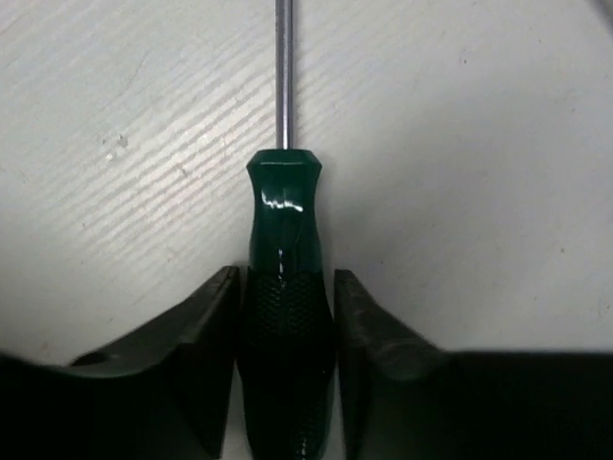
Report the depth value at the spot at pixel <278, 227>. 131 millimetres.
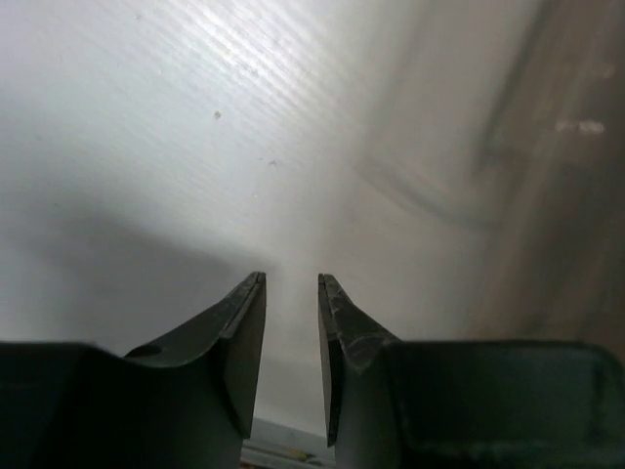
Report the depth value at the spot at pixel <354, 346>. 77 millimetres.
